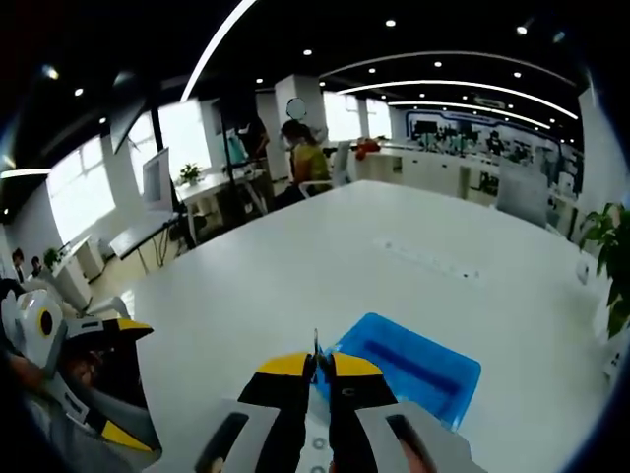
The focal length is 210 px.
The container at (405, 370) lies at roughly 22 centimetres from the camera.
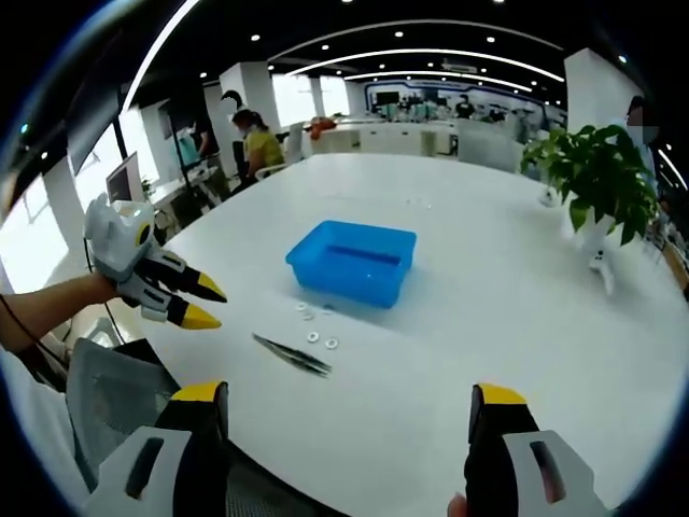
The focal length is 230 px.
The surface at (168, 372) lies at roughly 24 centimetres from the camera.
